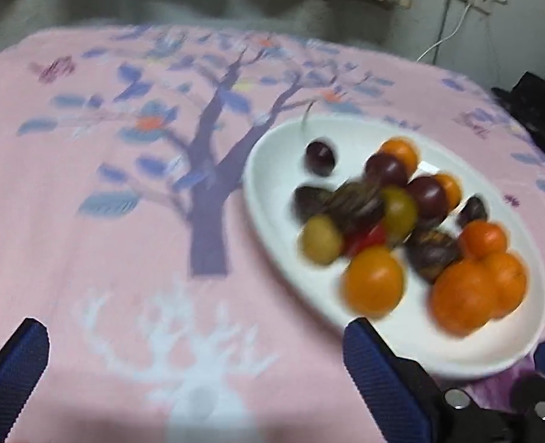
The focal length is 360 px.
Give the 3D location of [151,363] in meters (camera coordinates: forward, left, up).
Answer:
(0.163, 0.058, -0.071)

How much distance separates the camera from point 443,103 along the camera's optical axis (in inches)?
21.20

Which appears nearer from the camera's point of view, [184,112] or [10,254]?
[10,254]

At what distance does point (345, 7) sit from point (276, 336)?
3.535 ft

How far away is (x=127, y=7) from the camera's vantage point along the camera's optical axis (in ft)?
2.83

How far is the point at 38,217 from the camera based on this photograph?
207 millimetres

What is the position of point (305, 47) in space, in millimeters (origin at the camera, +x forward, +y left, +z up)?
(561, -67, 288)

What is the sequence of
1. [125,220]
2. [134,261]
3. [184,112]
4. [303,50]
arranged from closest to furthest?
[134,261]
[125,220]
[184,112]
[303,50]

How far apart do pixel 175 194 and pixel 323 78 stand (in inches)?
12.56

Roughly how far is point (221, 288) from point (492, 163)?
40.8 centimetres

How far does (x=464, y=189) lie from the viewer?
0.32m

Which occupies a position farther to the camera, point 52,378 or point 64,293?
point 64,293

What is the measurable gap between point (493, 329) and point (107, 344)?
0.25 m

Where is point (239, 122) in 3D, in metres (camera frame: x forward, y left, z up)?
(0.349, 0.030, 0.098)

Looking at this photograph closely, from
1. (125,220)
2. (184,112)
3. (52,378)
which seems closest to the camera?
(52,378)

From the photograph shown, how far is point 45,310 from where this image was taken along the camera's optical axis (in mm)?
165

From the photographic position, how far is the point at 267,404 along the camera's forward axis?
163 mm

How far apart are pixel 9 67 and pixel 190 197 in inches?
14.20

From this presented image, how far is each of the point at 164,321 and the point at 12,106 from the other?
300mm

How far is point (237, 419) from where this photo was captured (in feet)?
0.51

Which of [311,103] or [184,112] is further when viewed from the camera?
[311,103]

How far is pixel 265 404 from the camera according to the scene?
0.532ft

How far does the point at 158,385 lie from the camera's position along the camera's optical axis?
0.16 metres
